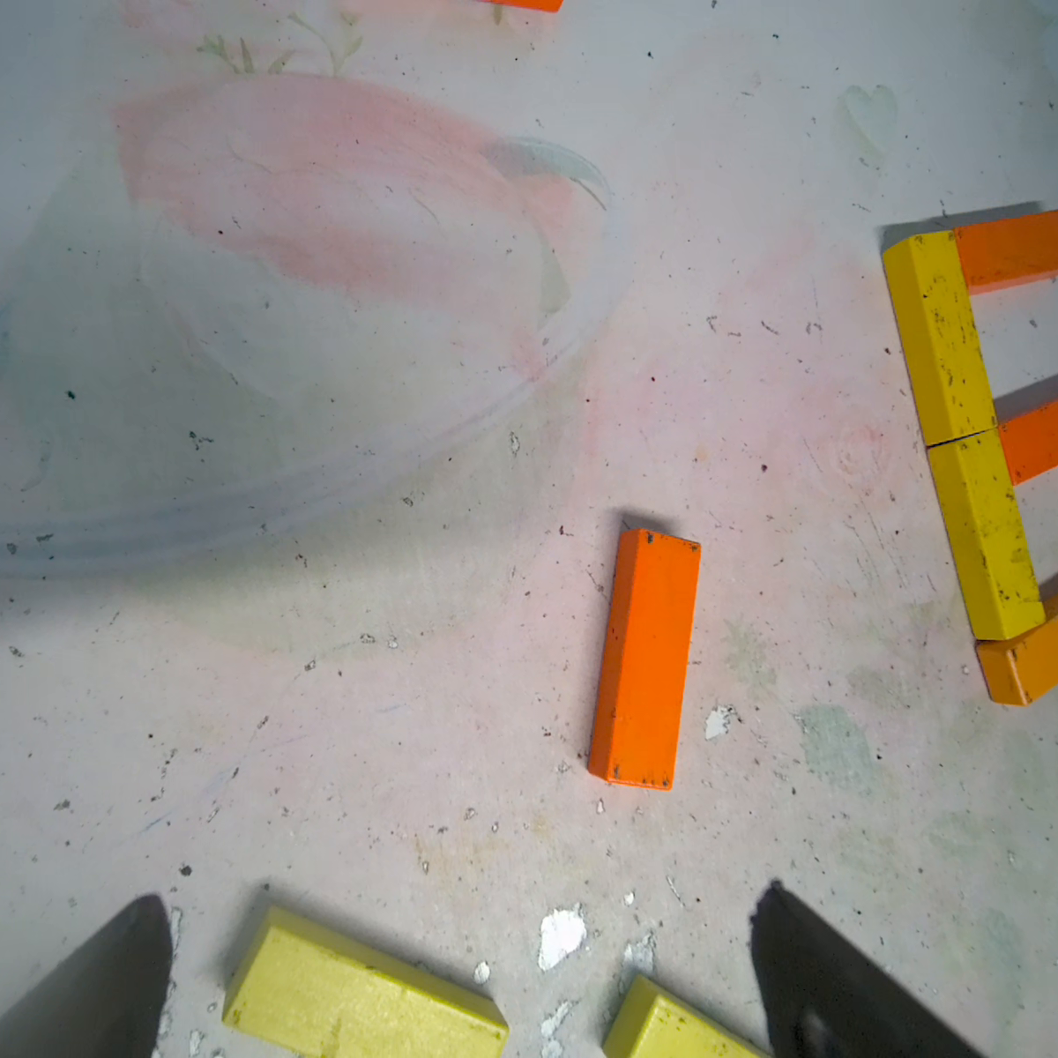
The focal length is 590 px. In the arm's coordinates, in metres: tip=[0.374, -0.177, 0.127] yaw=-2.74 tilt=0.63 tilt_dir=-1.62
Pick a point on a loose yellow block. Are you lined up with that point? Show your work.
Loose yellow block: at (366, 998)
Spot straight below the gripper: (361, 750)
Error right in the image: about 0.001 m
Error up in the image: about -0.070 m
Image right, in the arm's axes = (cos(yaw), sin(yaw)) = (cos(-2.74), sin(-2.74)) = (-0.920, -0.391)
Image up, in the arm's axes = (-sin(yaw), cos(yaw)) = (0.391, -0.920)
Move = error right * image right + error up * image up = 0.001 * (-0.920, -0.391) + (-0.070) * (0.391, -0.920) = (-0.028, 0.064) m
Target = tip + move = (0.374, -0.177) + (-0.028, 0.064) = (0.346, -0.113) m
Distance to move = sqrt((-0.028)^2 + 0.064^2) = 0.070 m
Lined up (within 0.02 m)? 0.070 >= 0.02, so no
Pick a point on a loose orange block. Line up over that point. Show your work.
Loose orange block: at (644, 659)
Spot straight below the gripper: (361, 750)
Error right in the image: about 0.101 m
Error up in the image: about 0.028 m
Image right, in the arm's axes = (cos(yaw), sin(yaw)) = (cos(-2.74), sin(-2.74)) = (-0.920, -0.391)
Image up, in the arm's axes = (-sin(yaw), cos(yaw)) = (0.391, -0.920)
Move = error right * image right + error up * image up = 0.101 * (-0.920, -0.391) + 0.028 * (0.391, -0.920) = (-0.082, -0.065) m
Target = tip + move = (0.374, -0.177) + (-0.082, -0.065) = (0.292, -0.242) m
Distance to move = sqrt((-0.082)^2 + (-0.065)^2) = 0.105 m
Already lined up (within 0.02 m)? 0.105 >= 0.02, so no
